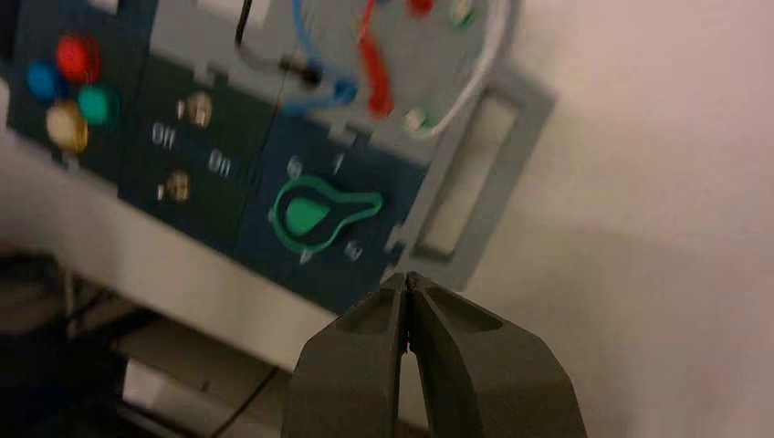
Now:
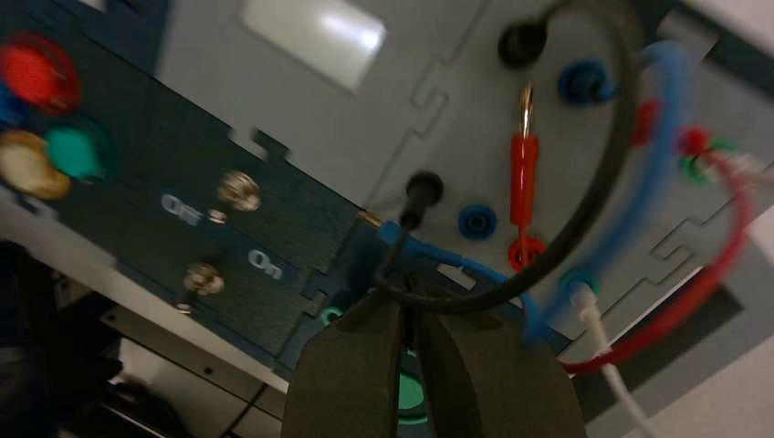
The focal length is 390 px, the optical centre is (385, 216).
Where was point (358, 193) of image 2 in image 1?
[272, 90]
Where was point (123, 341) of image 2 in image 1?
[128, 367]
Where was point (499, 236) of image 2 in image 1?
[360, 97]
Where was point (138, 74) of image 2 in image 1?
[137, 45]
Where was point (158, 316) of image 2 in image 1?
[155, 296]
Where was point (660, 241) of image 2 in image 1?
[454, 73]
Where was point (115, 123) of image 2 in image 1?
[122, 82]
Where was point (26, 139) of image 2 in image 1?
[65, 105]
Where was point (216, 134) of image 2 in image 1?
[184, 73]
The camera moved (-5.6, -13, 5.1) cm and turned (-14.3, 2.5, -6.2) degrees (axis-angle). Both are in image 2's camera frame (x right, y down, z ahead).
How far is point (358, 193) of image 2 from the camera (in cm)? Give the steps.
In image 1: (272, 90)
Lens distortion: small
With the camera's turn undone = (272, 90) rotated by (14.3, -2.5, 6.2) degrees = (259, -47)
Parallax in y = -47 - 193 = -240 px
Pixels from centre = -47 - 216 = -263 px
Depth = (focal length * move down - pixels from centre * move ahead) / parallax = (390 * (-13) - (-263) * 5.1) / (-240) = (-5070 - (-1341.3)) / (-240) = -3728.7 / (-240) = 15.5 cm
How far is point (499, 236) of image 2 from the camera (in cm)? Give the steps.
In image 1: (360, 97)
Lens distortion: small
With the camera's turn undone = (360, 97) rotated by (14.3, -2.5, 6.2) degrees = (359, -25)
Parallax in y = -25 - 236 = -261 px
Pixels from centre = -25 - 216 = -241 px
Depth = (focal length * move down - pixels from centre * move ahead) / parallax = (390 * (-13) - (-241) * 5.1) / (-261) = (-5070 - (-1229.1)) / (-261) = -3840.9 / (-261) = 14.7 cm
